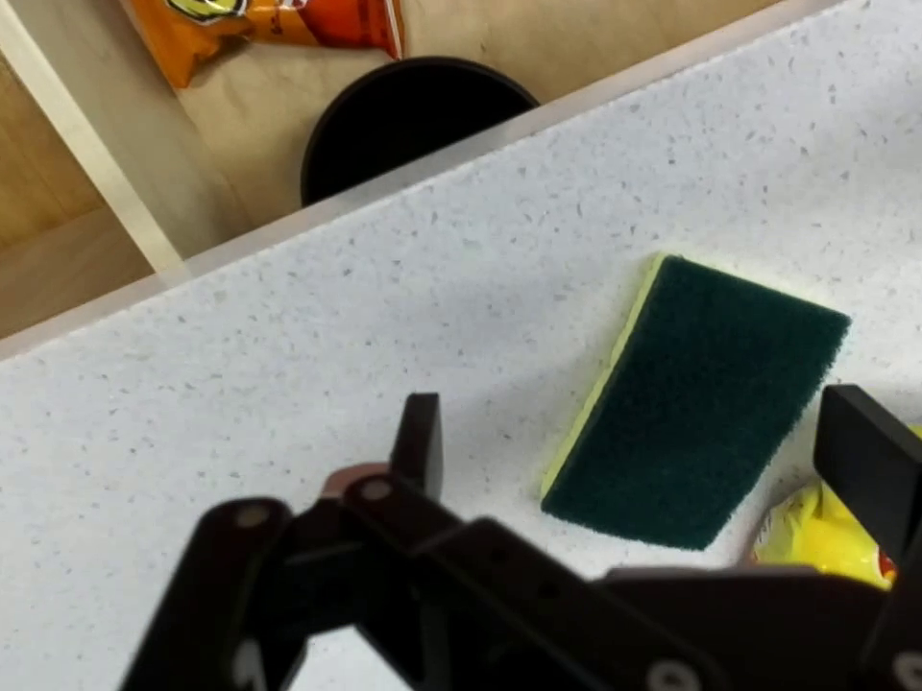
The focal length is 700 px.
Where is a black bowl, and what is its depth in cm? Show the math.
Pixel: (425, 102)
Endpoints: (305, 153), (496, 71)
Size in pixels = √((496 - 305)² + (153 - 71)²) = 208 px
Physical size ≈ 8.9 cm
Distance from the camera = focal length · physical size / size in pixels = 700 · 8.9 / 208 = 30.0 cm
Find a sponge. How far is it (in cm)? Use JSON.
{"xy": [724, 353], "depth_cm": 24.0}
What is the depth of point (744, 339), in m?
0.24
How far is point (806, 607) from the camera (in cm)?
9.0
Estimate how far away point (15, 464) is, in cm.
25.6
